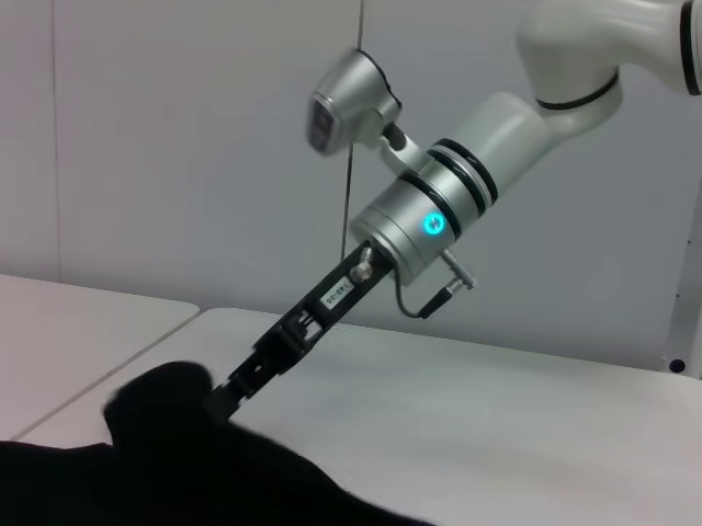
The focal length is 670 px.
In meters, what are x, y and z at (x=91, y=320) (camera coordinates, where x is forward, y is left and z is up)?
(0.759, 0.284, -0.061)

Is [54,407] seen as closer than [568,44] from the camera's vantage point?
No

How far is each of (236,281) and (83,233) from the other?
21.3 cm

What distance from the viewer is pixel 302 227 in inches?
32.46

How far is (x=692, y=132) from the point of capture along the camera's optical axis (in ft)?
2.331

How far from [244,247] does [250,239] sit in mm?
14

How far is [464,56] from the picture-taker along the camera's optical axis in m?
0.740

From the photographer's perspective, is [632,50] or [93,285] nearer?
[632,50]

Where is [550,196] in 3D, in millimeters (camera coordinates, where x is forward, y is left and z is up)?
(754, -232, 79)

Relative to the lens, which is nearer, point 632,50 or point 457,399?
point 632,50

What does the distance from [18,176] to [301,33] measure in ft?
1.374

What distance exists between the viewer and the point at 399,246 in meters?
0.453

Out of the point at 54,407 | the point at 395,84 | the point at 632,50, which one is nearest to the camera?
the point at 632,50

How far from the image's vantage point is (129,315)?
2.593 feet

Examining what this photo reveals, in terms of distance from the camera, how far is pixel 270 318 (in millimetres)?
819

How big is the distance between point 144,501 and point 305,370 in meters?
0.259

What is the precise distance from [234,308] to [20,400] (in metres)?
0.332

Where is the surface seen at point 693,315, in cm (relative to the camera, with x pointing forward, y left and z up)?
(75.3, -39.0, -5.4)

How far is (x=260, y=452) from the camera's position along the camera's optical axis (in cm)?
49.0

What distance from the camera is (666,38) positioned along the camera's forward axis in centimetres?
41.0

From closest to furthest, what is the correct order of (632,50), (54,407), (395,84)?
(632,50)
(54,407)
(395,84)

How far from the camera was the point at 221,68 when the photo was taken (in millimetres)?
796

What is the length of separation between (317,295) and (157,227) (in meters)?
0.465
